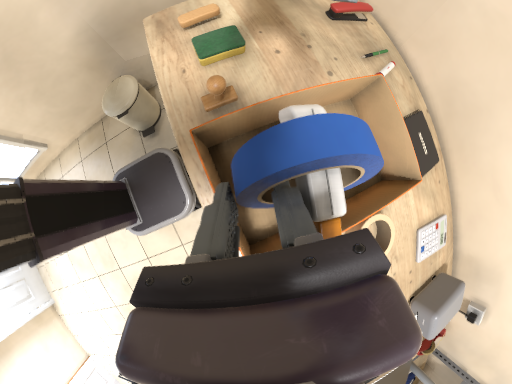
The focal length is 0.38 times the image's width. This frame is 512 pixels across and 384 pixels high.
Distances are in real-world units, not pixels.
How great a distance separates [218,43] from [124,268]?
1515 millimetres

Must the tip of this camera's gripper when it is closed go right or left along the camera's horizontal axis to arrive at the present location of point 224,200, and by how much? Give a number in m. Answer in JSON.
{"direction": "left", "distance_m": 0.019}

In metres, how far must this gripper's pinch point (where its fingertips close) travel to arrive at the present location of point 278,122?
0.220

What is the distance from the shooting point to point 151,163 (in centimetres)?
90.2

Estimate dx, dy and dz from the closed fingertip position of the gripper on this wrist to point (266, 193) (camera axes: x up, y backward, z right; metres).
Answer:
(-0.001, -0.006, 0.011)

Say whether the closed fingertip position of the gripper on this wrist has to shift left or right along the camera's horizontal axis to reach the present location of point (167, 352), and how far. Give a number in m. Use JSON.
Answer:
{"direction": "left", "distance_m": 0.023}

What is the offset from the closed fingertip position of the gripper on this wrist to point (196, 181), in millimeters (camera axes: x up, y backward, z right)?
(18, -173, -102)

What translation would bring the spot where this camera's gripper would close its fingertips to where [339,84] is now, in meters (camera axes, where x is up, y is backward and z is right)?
(0.155, -0.078, 0.122)

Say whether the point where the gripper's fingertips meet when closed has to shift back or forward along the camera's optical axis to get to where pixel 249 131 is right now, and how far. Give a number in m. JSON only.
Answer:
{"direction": "forward", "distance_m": 0.173}

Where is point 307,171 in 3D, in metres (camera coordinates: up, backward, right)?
(0.011, -0.100, 0.027)

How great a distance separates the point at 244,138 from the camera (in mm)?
326

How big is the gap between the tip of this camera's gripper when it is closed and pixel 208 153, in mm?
181

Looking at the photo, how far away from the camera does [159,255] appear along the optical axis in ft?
3.811

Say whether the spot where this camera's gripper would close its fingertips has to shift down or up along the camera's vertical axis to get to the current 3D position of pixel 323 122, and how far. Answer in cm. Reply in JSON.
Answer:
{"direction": "up", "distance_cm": 3.5}

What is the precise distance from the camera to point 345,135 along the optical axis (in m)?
0.088

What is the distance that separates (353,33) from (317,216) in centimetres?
53.4

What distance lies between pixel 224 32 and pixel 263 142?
349 millimetres

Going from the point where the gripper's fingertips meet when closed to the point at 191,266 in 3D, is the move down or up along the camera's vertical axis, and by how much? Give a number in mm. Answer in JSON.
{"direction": "down", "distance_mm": 29}

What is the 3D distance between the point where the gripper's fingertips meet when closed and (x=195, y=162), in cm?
20.7

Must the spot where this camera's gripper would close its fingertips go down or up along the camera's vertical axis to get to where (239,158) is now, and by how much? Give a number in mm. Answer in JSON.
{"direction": "up", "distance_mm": 20}
